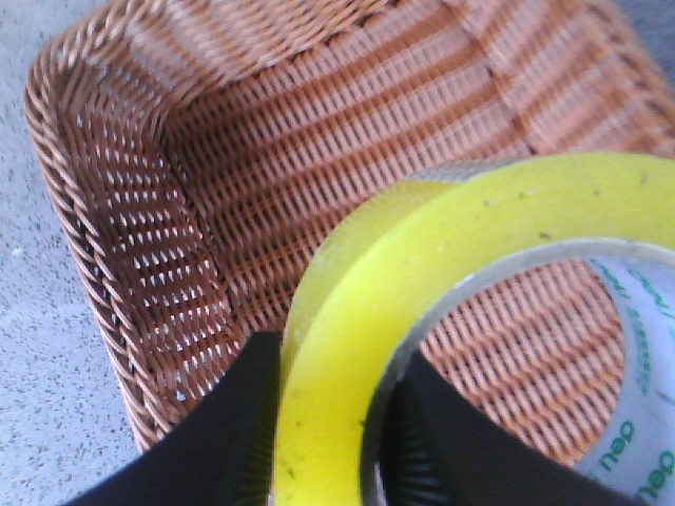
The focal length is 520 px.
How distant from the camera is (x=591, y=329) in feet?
0.821

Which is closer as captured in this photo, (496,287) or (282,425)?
(282,425)

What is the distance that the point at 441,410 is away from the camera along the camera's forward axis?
0.077m

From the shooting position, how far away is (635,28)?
0.912 ft

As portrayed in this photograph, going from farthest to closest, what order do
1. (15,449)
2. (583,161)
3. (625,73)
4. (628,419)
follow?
(15,449)
(625,73)
(628,419)
(583,161)

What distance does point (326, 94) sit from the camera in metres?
0.282

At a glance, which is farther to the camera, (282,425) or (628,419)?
(628,419)

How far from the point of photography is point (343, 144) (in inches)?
10.92

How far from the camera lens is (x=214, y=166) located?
28.5 cm

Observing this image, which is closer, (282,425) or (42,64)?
(282,425)

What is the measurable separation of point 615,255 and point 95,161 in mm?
238

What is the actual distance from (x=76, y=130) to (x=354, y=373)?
0.735 feet

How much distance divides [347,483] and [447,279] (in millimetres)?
38

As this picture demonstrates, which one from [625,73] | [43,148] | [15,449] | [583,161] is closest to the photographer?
[583,161]

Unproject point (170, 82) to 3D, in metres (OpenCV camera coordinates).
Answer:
(-0.091, -0.080, 0.282)

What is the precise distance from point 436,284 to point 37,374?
11.64 inches

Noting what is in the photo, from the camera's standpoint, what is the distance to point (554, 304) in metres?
0.254

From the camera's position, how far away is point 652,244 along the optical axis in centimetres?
8.4

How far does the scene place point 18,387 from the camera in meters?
0.299

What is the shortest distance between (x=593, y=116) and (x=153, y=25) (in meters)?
0.205

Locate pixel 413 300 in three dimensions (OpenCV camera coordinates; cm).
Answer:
(1.2, 1.1, 8.3)

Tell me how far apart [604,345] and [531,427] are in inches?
2.07

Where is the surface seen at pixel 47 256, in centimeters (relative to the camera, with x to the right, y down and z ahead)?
(-17.0, 1.6, 30.6)
